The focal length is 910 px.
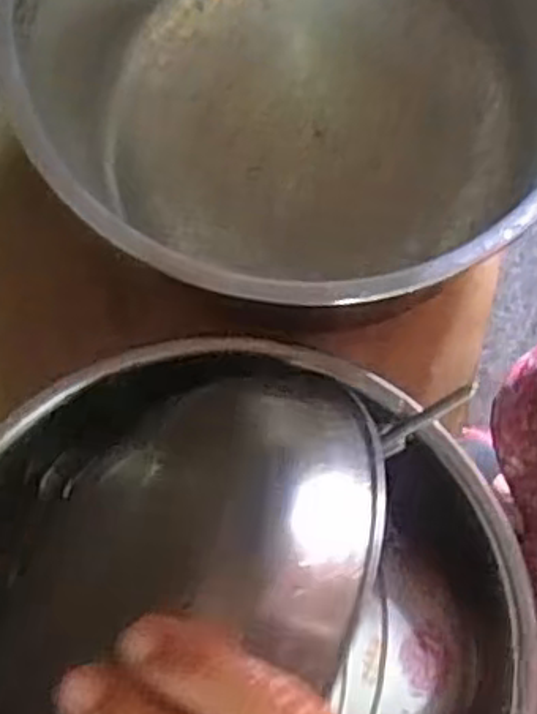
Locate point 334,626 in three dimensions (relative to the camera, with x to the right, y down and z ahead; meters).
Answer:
(0.023, 0.092, 0.315)

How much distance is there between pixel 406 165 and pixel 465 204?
0.144 feet

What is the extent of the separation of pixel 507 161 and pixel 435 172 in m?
0.04

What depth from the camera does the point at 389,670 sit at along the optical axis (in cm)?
39.3

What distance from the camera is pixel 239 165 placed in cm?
54.1

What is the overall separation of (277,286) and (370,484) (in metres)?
0.09

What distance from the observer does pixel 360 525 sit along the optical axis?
332mm

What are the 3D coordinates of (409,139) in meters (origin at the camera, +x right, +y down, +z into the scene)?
(0.086, -0.132, 0.546)

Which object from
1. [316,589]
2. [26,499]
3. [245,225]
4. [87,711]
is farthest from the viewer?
[245,225]

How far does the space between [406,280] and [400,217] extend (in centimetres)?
17.2

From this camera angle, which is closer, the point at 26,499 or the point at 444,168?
the point at 26,499

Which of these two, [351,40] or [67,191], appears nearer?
[67,191]

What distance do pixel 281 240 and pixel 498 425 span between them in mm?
336

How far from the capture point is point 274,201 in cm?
54.0

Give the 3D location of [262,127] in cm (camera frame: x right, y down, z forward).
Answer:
(-0.3, -14.0, 54.8)

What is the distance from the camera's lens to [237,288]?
375mm

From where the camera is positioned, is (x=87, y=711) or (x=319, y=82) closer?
(x=87, y=711)

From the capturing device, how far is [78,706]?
0.846ft

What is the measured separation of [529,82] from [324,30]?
131 millimetres

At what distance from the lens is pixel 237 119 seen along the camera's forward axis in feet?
1.79

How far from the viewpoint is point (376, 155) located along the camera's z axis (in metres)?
0.55

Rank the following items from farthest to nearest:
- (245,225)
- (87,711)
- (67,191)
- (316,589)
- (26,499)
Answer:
(245,225)
(26,499)
(67,191)
(316,589)
(87,711)

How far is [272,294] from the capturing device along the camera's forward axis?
1.229 ft
